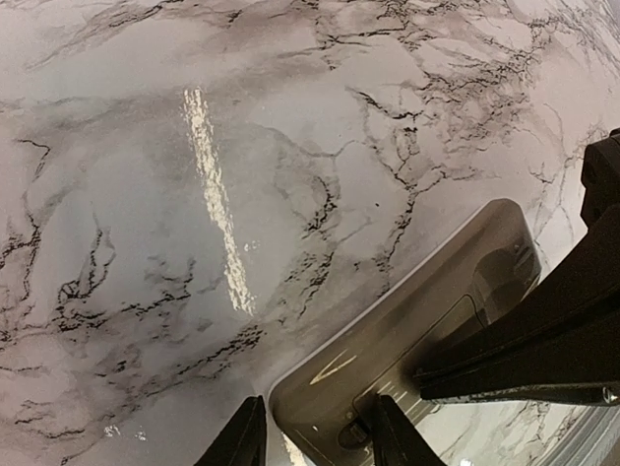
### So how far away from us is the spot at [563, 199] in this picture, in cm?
approx. 16.9 centimeters

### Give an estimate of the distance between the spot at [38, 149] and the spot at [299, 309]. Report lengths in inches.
approx. 4.2 inches

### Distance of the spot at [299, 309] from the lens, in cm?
approx. 11.0 centimeters

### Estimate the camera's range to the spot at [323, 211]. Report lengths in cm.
approx. 11.5 centimeters

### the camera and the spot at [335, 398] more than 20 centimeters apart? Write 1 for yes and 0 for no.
0

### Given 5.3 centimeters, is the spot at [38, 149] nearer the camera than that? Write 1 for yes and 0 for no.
0

